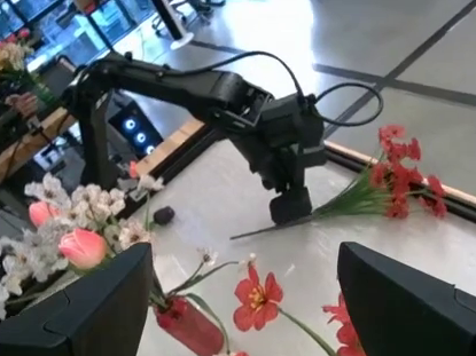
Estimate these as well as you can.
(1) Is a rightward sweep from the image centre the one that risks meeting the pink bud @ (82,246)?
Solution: No.
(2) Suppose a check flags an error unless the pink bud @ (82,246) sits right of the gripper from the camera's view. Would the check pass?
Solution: No.
